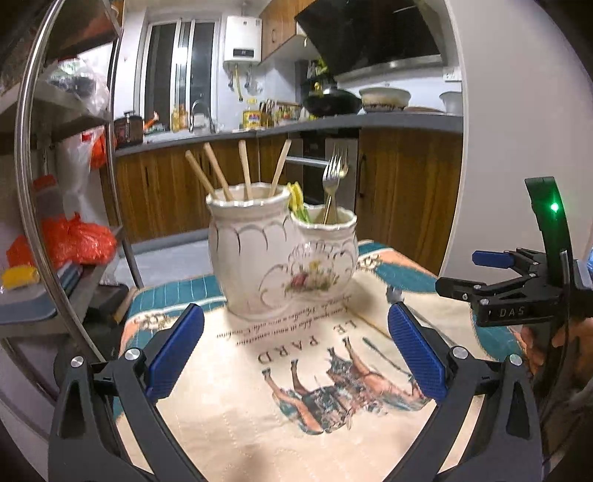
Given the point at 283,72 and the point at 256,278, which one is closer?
the point at 256,278

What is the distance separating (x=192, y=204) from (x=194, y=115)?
88.7cm

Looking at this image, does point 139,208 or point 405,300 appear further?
point 139,208

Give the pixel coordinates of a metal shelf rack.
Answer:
(73, 123)

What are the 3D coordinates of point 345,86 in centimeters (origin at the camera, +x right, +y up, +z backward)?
(38.3, 114.2, -134.7)

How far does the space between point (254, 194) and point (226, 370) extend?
0.608ft

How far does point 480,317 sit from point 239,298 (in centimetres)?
21.5

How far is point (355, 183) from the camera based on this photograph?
765 mm

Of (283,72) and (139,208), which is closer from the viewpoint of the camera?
(139,208)

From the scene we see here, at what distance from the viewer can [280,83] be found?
167.7cm

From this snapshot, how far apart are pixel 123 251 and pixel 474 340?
189.5 centimetres

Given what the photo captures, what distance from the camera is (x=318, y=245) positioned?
235mm

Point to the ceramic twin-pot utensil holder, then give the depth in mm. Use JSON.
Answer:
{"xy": [281, 252], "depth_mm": 209}

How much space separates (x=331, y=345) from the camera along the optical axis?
20.7cm

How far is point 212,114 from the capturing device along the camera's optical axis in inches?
70.76

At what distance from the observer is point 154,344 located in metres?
0.071

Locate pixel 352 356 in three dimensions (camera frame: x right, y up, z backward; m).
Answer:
(0.055, -0.106, -0.192)

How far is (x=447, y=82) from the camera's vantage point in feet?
2.296

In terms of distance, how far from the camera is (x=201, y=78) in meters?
1.649
